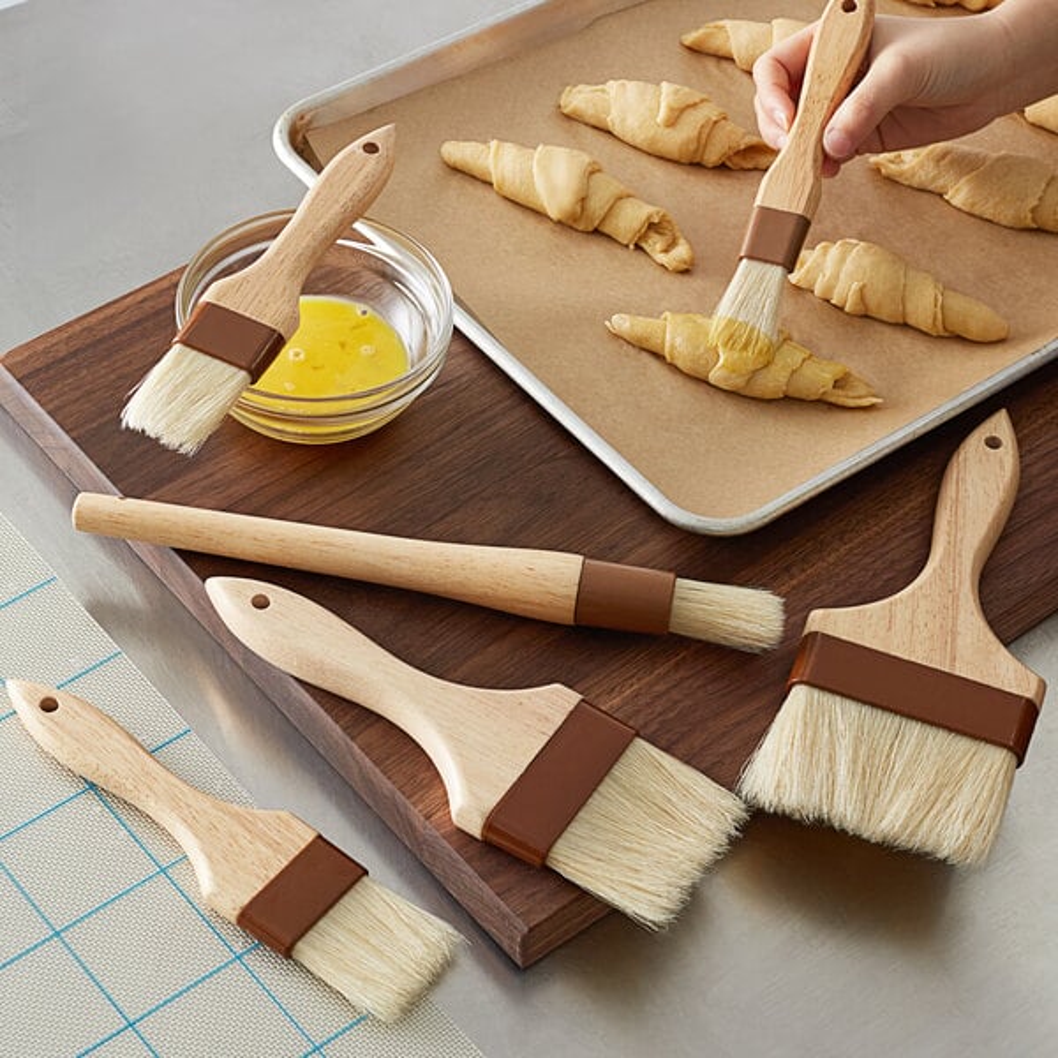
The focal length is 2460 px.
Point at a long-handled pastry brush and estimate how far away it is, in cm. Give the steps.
Location: (461, 572)
Opposite edges: (74, 508), (778, 625)
Size in pixels = sqrt((778 - 74)**2 + (625 - 508)**2) = 714 px
Real size ~ 25.0 cm
Distance = focal length * real size / size in pixels = 2460 * 25.0 / 714 = 86.1 cm
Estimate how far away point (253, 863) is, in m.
0.806
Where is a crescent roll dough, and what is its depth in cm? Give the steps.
Location: (759, 383)
Opposite edges: (607, 323), (879, 401)
Size in pixels = sqrt((879 - 607)**2 + (401 - 323)**2) = 283 px
Real size ~ 10.9 cm
Distance = focal length * real size / size in pixels = 2460 * 10.9 / 283 = 94.7 cm
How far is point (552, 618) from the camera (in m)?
0.862
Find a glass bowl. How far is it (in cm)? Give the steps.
Location: (360, 281)
Opposite edges: (187, 270), (445, 355)
Size in pixels = sqrt((445 - 187)**2 + (355 - 270)**2) = 272 px
Real size ~ 10.6 cm
Distance = focal length * real size / size in pixels = 2460 * 10.6 / 272 = 95.9 cm
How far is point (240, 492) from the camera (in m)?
0.906
